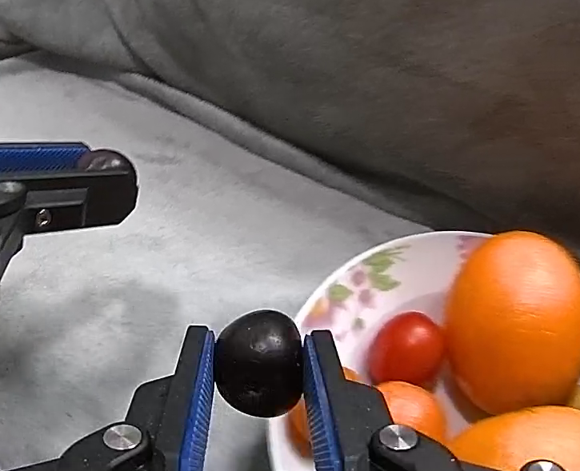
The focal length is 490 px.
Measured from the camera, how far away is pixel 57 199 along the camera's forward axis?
0.416 ft

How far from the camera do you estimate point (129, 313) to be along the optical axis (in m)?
0.222

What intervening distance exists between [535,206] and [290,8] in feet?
0.524

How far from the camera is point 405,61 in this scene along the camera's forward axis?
0.216 m

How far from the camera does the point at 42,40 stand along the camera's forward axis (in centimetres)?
34.1

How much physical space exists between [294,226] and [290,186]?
0.109ft

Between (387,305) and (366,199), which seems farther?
(366,199)

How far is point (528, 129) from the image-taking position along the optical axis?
0.664ft

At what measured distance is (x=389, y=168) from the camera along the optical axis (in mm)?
271

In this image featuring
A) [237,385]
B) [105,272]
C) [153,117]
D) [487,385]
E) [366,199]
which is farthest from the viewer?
[153,117]

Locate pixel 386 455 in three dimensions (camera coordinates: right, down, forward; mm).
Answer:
(17, 37, 77)

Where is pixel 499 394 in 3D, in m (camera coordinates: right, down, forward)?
(0.080, 0.060, 0.168)

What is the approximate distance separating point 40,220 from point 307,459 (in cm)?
11.7

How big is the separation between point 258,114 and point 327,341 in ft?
0.724

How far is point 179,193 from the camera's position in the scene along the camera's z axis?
277 mm

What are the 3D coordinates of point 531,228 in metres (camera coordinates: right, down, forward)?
(0.128, -0.003, 0.238)

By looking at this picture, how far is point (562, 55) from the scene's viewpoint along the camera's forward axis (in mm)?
173

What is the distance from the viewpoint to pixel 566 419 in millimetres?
124

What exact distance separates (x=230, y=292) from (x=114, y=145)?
0.141 metres

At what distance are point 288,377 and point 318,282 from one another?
0.412 ft

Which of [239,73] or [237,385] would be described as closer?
[237,385]

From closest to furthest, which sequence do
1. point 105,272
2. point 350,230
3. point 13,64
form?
1. point 105,272
2. point 350,230
3. point 13,64

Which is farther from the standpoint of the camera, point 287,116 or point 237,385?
point 287,116
